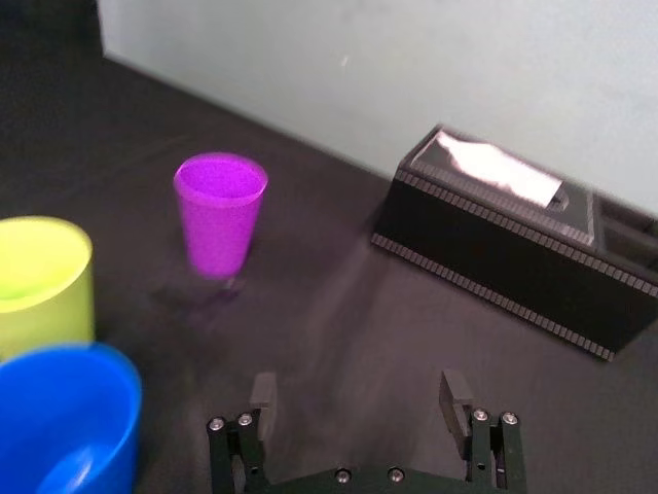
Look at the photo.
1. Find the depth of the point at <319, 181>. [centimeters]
47.9
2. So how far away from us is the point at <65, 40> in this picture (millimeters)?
629
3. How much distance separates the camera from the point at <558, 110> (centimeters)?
62.3
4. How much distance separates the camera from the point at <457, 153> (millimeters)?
383
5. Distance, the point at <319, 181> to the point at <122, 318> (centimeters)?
27.0
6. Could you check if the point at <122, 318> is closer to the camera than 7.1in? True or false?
false
